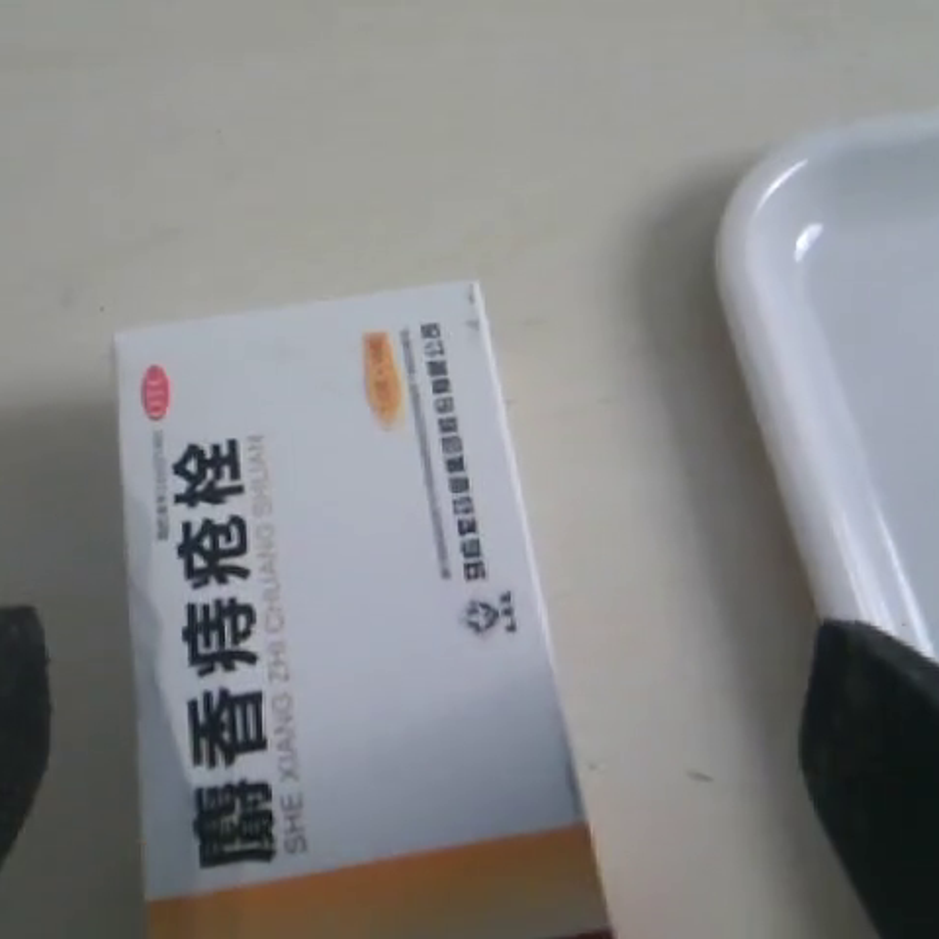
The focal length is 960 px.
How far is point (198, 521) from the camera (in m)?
0.136
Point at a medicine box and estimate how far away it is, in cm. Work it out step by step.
Position in the image: (345, 626)
Opposite edges: (135, 662), (542, 604)
Size in pixels = √((542 - 135)² + (662 - 604)²) = 411 px
Physical size ≈ 5.5 cm
Depth = focal length · physical size / size in pixels = 960 · 5.5 / 411 = 12.8 cm
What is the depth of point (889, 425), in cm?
17.3
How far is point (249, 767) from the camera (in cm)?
12.4
